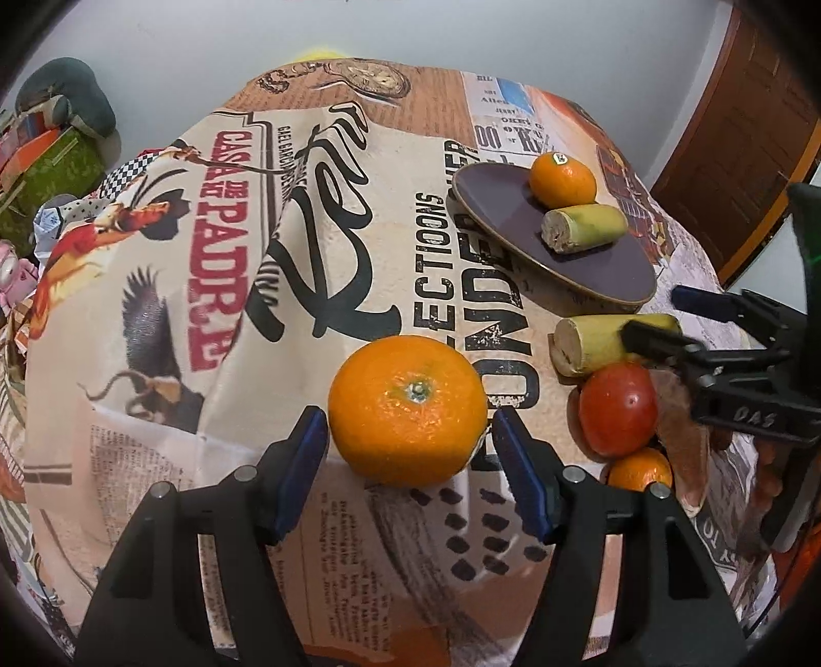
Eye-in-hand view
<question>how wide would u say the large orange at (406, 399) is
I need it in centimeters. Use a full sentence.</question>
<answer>To grasp the large orange at (406, 399), the gripper must open about 6 cm.</answer>
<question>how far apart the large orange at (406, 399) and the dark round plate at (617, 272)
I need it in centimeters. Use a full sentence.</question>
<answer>The distance from the large orange at (406, 399) to the dark round plate at (617, 272) is 22 cm.</answer>
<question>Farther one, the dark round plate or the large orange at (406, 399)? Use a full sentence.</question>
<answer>Comparing how far the dark round plate and the large orange at (406, 399) are from the camera, the farther is the dark round plate.</answer>
